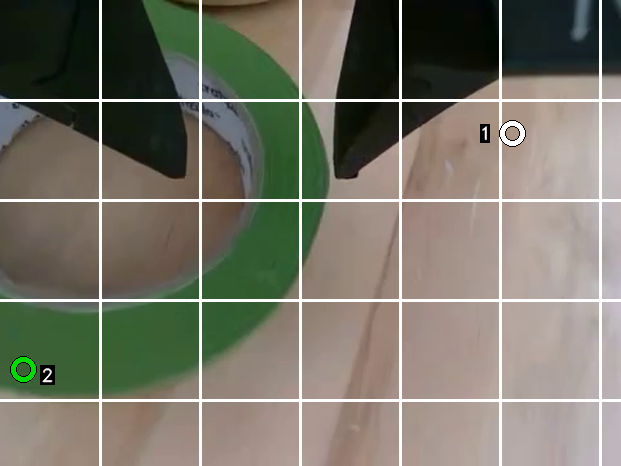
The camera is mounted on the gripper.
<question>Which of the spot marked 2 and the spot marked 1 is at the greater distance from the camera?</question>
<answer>the spot marked 1</answer>
